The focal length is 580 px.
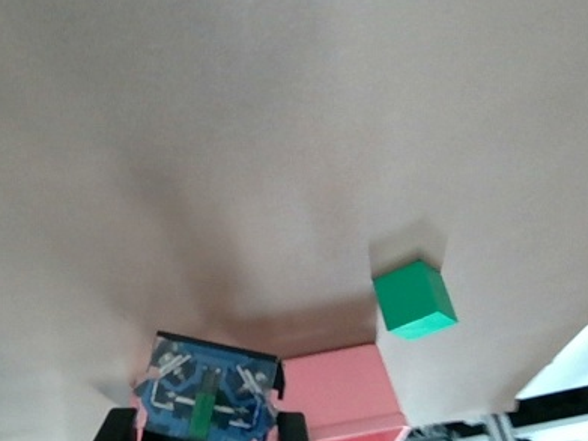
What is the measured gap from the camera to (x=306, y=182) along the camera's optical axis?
0.379m

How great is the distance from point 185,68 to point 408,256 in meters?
0.294

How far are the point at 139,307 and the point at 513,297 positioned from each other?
403 millimetres

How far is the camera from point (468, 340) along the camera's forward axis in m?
0.763

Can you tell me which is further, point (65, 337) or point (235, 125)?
point (65, 337)

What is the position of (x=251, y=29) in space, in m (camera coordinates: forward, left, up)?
(0.266, 0.019, 0.086)

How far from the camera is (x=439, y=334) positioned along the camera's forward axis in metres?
0.714

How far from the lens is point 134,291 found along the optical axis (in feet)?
1.503

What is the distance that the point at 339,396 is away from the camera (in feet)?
2.132

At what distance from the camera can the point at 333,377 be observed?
2.174 feet

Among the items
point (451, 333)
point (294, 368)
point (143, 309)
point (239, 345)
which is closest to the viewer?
point (143, 309)

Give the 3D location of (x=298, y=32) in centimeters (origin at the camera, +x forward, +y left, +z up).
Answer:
(27.4, -0.2, 8.7)

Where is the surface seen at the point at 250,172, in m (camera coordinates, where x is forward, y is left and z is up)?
(0.357, 0.027, 0.029)

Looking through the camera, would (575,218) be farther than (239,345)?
No

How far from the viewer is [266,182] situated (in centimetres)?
37.0

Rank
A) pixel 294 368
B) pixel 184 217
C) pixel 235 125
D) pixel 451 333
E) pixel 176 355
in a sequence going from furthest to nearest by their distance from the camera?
pixel 451 333
pixel 294 368
pixel 184 217
pixel 235 125
pixel 176 355

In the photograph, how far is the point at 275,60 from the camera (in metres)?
0.286

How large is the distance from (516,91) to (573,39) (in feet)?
0.125

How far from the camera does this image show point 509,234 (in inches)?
20.10

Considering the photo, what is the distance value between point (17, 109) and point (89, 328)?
11.00 inches

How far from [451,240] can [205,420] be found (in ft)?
1.277

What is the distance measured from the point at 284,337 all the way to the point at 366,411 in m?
0.125
